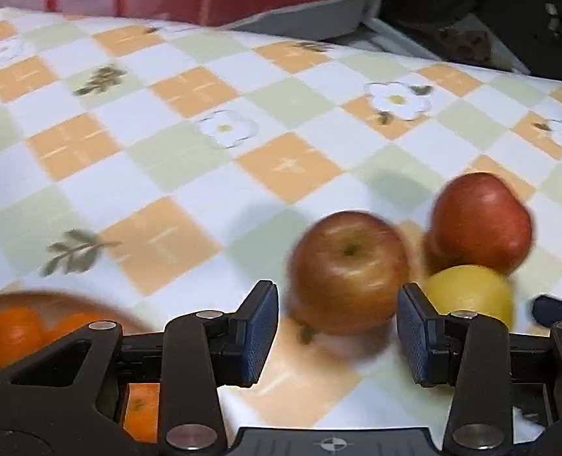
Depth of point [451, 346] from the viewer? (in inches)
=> 4.2 inches
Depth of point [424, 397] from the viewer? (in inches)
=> 9.6 inches
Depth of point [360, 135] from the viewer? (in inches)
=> 14.6 inches
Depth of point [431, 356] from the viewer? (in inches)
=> 4.2 inches
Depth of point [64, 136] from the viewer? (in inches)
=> 13.1 inches
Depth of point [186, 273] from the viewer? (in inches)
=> 10.9 inches
